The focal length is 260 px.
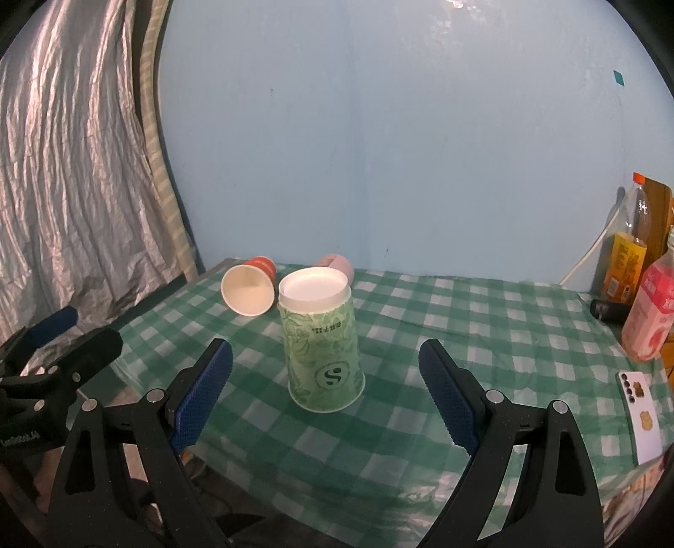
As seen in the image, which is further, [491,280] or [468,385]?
[491,280]

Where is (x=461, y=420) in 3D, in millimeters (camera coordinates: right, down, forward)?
(44, 48, 67)

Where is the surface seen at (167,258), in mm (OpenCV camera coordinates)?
(-449, -44, 637)

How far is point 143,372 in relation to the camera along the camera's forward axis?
28.6 cm

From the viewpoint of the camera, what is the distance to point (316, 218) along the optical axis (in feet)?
1.71

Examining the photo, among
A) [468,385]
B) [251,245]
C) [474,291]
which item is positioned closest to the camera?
[468,385]

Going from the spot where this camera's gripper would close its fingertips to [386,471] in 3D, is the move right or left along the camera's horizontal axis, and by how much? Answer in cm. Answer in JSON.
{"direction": "right", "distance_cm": 5.0}

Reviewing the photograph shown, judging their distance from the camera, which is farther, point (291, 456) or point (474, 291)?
point (474, 291)

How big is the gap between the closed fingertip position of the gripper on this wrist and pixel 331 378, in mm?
111

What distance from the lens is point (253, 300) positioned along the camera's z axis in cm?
42.4

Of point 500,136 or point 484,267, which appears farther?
point 484,267

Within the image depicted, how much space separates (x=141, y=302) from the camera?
22.32 inches

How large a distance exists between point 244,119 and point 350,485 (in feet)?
2.08

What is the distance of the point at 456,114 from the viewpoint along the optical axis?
0.33m

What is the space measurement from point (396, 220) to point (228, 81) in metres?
0.49

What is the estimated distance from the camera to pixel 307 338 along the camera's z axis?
0.677 ft

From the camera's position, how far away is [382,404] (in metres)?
0.24

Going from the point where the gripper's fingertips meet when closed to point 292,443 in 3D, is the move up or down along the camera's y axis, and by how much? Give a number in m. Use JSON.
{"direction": "down", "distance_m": 0.124}

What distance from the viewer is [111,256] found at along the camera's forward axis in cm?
48.3

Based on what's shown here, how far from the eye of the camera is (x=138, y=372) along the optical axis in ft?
0.94

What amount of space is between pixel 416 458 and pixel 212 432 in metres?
0.20

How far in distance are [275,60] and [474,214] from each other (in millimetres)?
493

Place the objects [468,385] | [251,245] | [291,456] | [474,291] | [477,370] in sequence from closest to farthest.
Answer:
1. [468,385]
2. [291,456]
3. [477,370]
4. [474,291]
5. [251,245]

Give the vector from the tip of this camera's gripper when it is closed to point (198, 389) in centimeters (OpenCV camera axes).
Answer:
(-4.5, 0.3, -5.4)

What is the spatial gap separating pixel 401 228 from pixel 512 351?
0.29 metres

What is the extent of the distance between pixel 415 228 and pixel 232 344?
1.205 ft

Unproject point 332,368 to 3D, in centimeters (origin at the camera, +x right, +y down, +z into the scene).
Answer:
(0.5, 8.3, 22.0)
